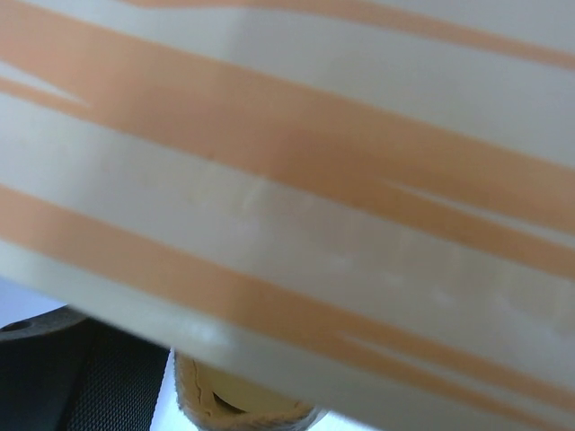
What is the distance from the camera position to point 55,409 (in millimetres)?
72

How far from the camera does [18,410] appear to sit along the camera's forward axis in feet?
0.21

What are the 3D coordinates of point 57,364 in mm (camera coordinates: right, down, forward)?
(-48, 30, 70)

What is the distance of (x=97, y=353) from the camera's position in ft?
0.27

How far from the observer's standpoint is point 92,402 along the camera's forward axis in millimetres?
82

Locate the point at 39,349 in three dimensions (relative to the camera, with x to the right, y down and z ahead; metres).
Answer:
(-0.049, 0.026, 0.067)

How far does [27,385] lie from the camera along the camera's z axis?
6.5 cm

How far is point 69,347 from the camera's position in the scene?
7.4 cm

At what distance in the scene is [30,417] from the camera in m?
0.07

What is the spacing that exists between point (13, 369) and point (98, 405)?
3.0cm

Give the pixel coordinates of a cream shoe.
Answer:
[243,416]

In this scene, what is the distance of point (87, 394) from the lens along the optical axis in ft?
0.26
